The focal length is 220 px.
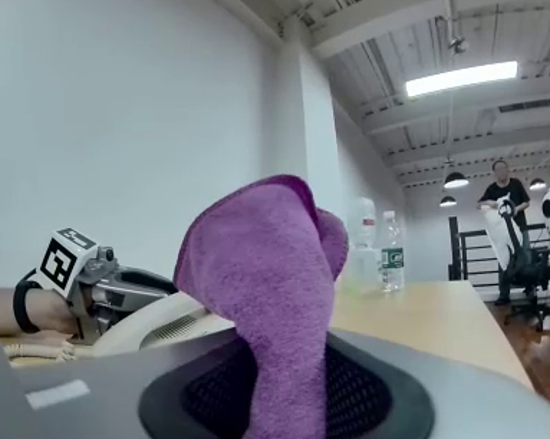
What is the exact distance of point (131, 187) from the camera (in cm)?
81.5

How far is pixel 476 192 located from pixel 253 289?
6056 millimetres

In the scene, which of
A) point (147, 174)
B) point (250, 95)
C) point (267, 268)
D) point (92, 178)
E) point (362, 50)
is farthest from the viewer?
point (362, 50)

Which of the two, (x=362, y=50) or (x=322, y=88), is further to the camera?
(x=362, y=50)

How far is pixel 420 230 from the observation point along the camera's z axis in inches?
183.12

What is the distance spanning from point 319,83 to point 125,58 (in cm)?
150.1

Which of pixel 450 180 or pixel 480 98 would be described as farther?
pixel 450 180

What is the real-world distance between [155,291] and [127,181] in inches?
29.33

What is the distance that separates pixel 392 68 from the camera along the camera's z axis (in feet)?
7.357

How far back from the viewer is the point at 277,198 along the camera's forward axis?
4.18 inches

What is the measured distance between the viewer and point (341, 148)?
8.289ft

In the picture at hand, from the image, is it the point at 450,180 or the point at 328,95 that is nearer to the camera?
the point at 328,95

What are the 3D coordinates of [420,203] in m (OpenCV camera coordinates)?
(3.584, -0.424, 4.691)

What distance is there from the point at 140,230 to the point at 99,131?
444mm

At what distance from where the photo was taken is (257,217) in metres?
0.101

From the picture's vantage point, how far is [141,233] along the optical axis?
2.710ft

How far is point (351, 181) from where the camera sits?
264.9 centimetres

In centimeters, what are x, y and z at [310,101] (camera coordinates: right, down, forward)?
(26.5, -91.6, 153.5)

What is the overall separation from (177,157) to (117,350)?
981mm

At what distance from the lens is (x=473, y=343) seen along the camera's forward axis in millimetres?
181

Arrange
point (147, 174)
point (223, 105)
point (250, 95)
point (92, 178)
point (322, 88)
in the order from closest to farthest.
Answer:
point (92, 178) → point (147, 174) → point (223, 105) → point (250, 95) → point (322, 88)

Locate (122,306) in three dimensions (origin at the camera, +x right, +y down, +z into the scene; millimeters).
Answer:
(-202, 112, 245)

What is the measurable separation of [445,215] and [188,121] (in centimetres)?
554.2
